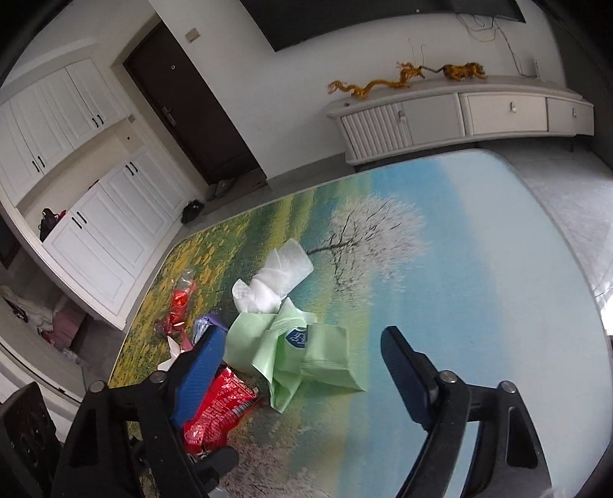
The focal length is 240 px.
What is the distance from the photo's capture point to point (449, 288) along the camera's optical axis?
0.460 feet

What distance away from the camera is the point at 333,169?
1.358 metres

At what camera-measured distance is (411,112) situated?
2.603 ft

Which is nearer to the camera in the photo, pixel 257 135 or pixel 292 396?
pixel 292 396

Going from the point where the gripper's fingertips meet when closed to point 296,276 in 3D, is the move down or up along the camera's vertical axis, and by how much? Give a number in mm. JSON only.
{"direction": "up", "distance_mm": 29}

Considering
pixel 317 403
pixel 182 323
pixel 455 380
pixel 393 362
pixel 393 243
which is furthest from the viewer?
pixel 182 323

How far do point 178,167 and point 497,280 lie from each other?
2533mm

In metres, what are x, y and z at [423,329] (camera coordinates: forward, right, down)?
(0.133, 0.077, 0.040)

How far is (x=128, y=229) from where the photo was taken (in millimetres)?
1568

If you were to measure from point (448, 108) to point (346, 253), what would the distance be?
1.068 meters

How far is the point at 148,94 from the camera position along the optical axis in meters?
1.504

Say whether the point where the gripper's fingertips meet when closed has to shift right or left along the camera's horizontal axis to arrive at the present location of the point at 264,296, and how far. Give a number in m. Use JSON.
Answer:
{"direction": "left", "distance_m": 0.032}

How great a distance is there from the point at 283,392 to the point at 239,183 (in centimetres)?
219.3

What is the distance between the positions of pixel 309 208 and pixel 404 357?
0.231 m

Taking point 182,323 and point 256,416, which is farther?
point 182,323

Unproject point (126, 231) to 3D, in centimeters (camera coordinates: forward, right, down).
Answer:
(154.2, -146.5, -30.0)

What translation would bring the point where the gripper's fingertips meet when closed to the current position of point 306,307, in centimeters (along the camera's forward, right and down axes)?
(6.1, 0.2, -0.4)

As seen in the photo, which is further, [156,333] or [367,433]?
[156,333]

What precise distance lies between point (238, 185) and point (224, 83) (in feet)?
3.533

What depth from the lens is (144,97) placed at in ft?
4.937

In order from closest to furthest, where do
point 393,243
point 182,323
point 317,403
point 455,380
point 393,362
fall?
point 455,380, point 393,362, point 317,403, point 393,243, point 182,323

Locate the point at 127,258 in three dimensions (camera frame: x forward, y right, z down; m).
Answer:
(1.544, -1.431, -0.070)

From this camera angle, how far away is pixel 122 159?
1.604 meters

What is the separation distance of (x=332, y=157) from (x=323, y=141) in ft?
0.375

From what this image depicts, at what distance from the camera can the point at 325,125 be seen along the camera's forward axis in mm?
1173

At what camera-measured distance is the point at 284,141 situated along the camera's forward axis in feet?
4.305

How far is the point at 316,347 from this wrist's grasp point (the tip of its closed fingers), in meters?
0.021
